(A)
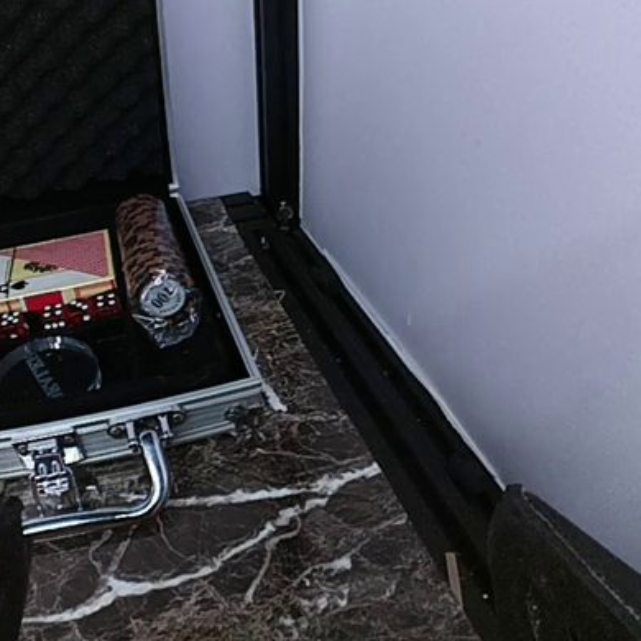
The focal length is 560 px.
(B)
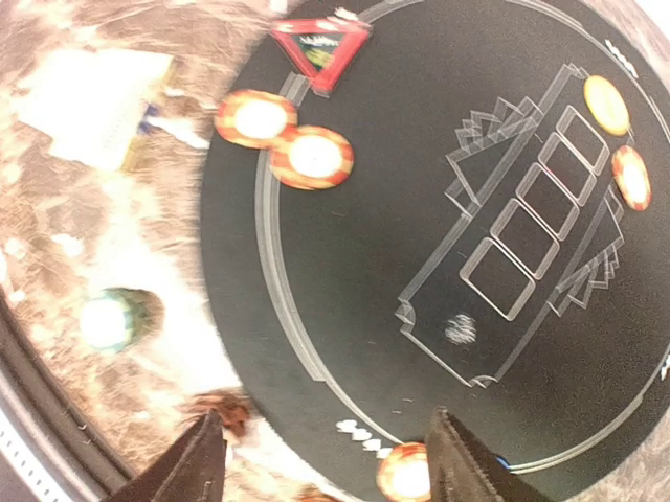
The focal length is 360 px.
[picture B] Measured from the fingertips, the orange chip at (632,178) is 11.9 inches away.
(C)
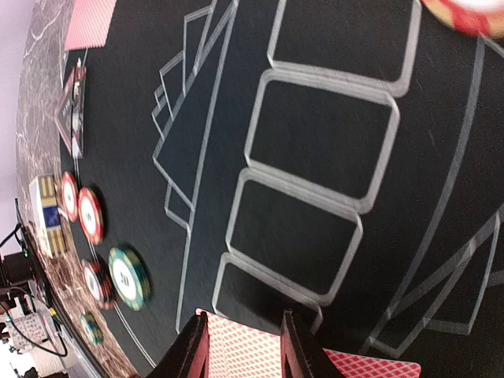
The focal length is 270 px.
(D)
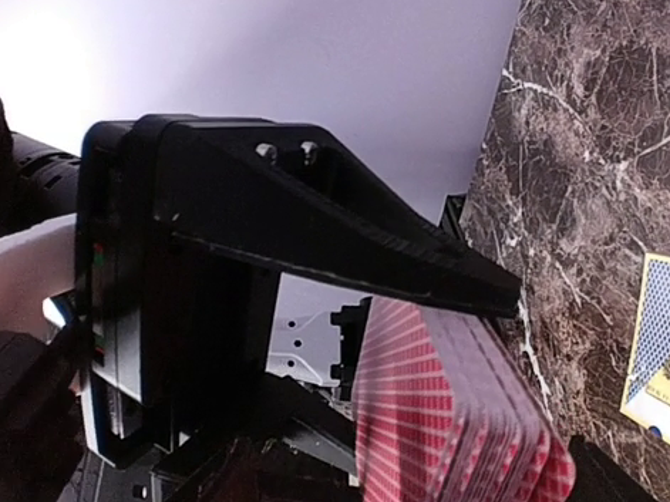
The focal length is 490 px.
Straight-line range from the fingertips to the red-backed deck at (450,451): 1.3 inches.
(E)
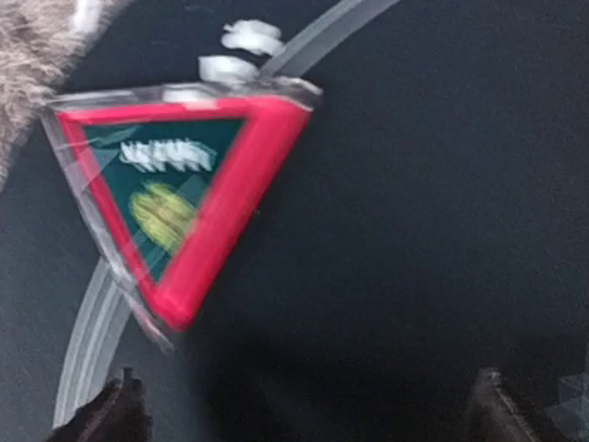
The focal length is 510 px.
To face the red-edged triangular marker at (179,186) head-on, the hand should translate 1.2 inches left and 1.1 inches up.
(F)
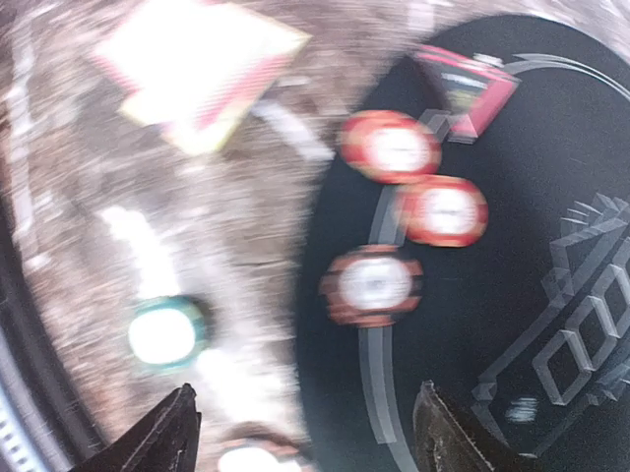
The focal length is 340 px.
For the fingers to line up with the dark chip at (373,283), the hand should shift 1.3 inches right.
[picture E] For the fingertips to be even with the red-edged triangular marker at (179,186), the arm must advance 1.7 inches.
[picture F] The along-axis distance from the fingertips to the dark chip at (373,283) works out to 3.1 inches.
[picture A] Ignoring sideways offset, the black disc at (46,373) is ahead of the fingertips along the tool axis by 6.3 inches.
